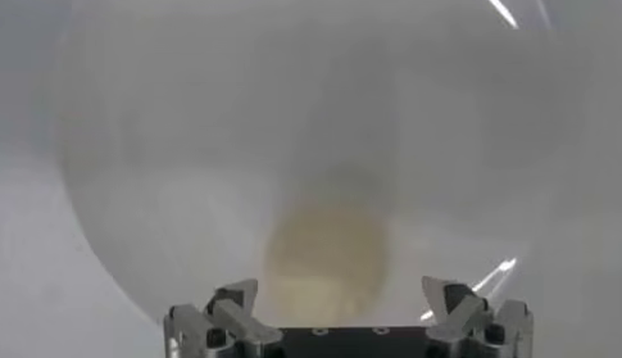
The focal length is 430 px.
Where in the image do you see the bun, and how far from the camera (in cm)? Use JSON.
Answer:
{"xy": [325, 255], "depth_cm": 28.3}

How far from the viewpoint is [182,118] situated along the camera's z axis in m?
0.262

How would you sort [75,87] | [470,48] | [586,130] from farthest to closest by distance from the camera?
[586,130], [470,48], [75,87]

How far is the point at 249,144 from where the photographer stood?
26.9 centimetres

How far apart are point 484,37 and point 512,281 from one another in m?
0.171

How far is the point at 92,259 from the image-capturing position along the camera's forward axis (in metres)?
0.265

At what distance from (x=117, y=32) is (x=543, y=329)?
357 millimetres

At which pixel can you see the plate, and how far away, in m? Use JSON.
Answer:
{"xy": [228, 114], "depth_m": 0.265}

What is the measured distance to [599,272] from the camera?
31.7 centimetres

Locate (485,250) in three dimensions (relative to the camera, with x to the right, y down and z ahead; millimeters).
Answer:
(124, 51, 296)

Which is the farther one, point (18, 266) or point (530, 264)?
point (530, 264)

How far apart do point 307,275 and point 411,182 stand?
93mm

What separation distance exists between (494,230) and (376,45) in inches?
5.97

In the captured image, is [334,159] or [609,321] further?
[609,321]

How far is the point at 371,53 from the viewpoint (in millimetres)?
273

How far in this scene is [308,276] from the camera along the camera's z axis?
283 millimetres

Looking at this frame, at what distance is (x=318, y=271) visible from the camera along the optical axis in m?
0.284

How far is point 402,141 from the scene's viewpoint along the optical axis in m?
0.282

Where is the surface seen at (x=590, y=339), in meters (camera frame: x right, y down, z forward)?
(0.221, 0.127, 0.324)
